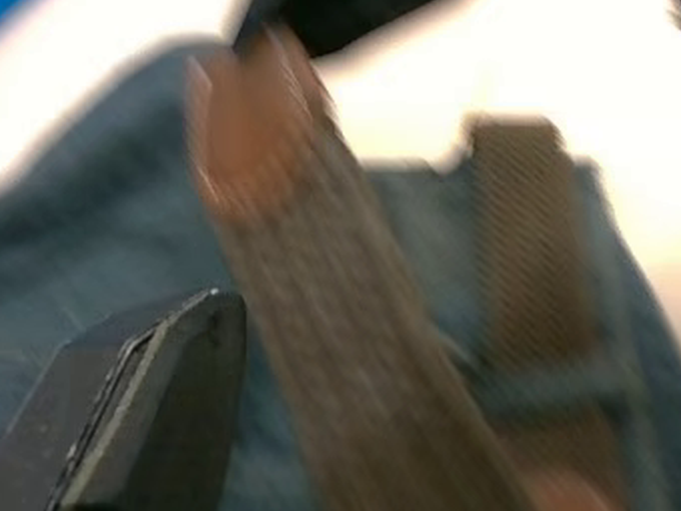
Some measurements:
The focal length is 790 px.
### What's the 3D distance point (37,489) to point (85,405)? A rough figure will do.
roughly 1cm

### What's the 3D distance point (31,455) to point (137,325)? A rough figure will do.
roughly 2cm

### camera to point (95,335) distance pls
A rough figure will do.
roughly 8cm

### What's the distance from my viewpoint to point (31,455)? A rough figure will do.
roughly 6cm

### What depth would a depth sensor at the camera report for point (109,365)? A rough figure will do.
roughly 7cm

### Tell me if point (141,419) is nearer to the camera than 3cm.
no

